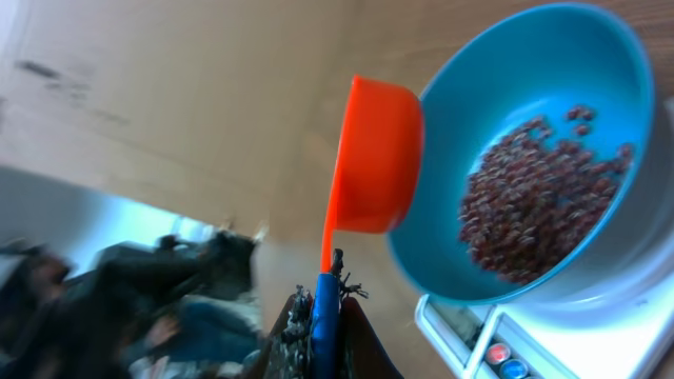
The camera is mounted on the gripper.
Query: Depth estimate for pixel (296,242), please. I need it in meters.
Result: I'd say 0.712 m.
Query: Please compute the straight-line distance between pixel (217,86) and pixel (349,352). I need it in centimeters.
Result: I get 92.1 cm.
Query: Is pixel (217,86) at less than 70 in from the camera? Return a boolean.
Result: True
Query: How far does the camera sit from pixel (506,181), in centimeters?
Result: Maybe 23.3 cm.
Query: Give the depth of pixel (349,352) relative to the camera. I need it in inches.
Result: Looks like 2.5 in.
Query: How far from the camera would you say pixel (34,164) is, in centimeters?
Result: The camera is 87.5 cm from pixel (34,164).
